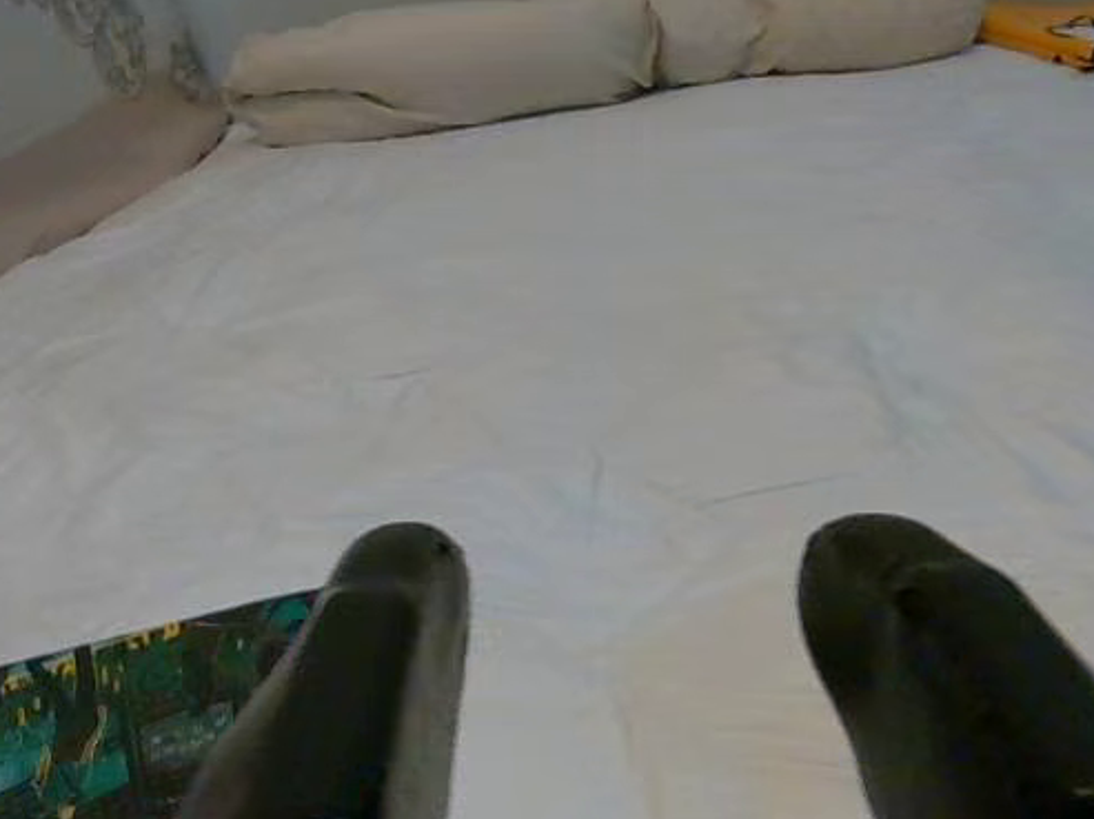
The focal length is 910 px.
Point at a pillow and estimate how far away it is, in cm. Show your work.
Location: (407, 69)
Endpoints: (230, 96), (653, 32)
Size in pixels = sqrt((653 - 230)**2 + (96 - 32)**2) = 428 px
Physical size ~ 50.6 cm
Distance from the camera = focal length * physical size / size in pixels = 910 * 50.6 / 428 = 107.6 cm
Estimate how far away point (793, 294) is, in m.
0.532
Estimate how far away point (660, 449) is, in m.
0.410
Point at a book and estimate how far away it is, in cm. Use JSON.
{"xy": [56, 762], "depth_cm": 28.1}
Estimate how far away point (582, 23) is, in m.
0.970
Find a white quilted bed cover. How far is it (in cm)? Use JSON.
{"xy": [624, 345], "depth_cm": 50.4}
